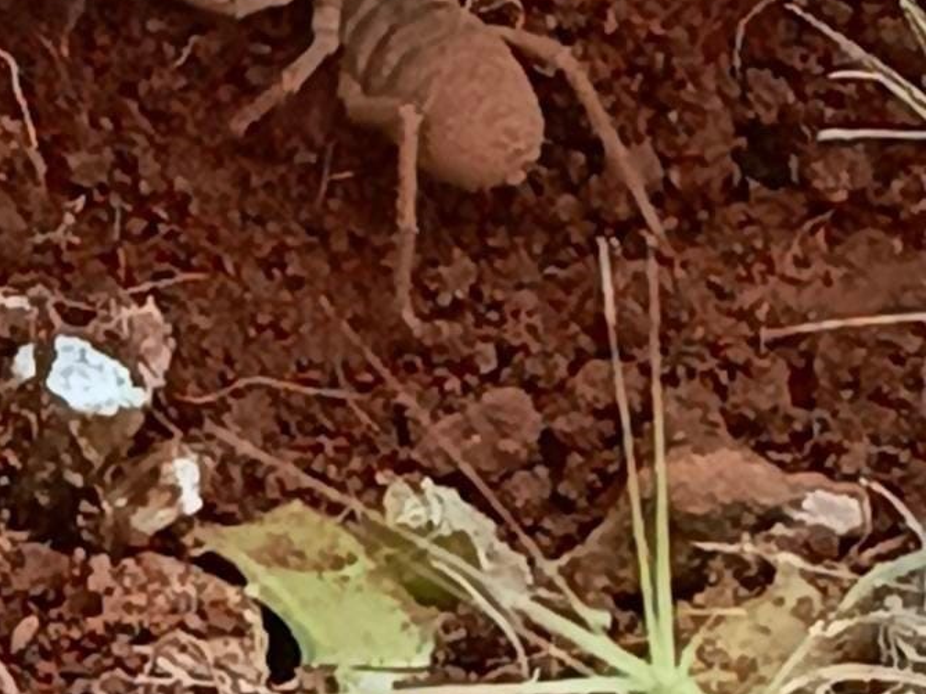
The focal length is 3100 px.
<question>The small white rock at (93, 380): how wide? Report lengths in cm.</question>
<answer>0.6</answer>
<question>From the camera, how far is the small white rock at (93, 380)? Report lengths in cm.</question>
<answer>30.8</answer>
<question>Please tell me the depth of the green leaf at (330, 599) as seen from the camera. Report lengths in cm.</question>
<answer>30.3</answer>
